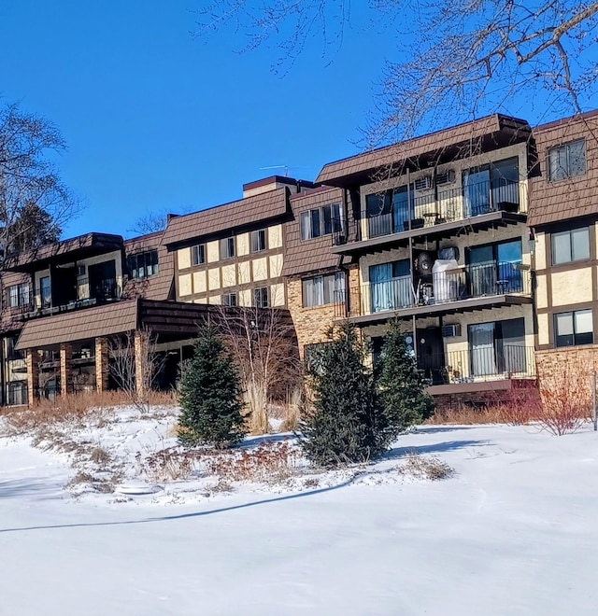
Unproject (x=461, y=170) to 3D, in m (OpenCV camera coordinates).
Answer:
(5.39, -4.58, 31.30)

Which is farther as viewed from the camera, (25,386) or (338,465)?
(25,386)

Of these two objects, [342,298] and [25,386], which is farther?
[25,386]

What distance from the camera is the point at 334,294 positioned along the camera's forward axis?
36.3 meters

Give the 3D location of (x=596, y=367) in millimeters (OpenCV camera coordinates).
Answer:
(8835, 1761, 27938)

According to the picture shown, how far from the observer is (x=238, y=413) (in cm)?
1934

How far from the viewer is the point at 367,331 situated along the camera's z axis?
34562 mm

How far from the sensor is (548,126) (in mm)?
27391

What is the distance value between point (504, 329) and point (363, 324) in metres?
5.74

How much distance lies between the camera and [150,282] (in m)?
43.7

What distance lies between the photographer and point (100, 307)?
34.9 m

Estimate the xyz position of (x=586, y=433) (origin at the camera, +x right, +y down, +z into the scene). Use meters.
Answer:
(5.37, 2.35, 17.58)

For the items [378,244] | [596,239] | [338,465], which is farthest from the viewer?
[378,244]

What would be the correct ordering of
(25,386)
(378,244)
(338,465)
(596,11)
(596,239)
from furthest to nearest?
(25,386), (378,244), (596,239), (338,465), (596,11)

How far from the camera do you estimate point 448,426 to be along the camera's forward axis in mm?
22297

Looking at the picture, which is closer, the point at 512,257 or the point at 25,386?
the point at 512,257

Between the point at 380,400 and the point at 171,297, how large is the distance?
90.4 feet

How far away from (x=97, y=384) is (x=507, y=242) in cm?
1570

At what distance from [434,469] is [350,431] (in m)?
1.92

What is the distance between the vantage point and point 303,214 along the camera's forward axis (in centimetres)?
3738

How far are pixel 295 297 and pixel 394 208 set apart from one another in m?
6.09

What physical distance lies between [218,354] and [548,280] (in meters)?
13.1

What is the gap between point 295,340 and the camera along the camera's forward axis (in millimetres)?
37375
